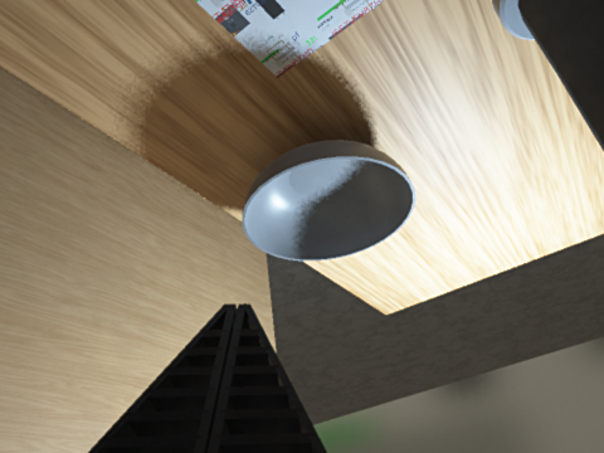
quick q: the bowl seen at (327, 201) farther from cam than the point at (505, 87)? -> Yes
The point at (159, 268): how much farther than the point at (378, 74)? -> 0.392 m
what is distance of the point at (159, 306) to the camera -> 0.774 m
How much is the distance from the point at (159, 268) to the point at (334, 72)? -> 0.520 m
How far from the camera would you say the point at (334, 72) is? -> 0.410 m
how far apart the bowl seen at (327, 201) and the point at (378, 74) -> 0.176 m
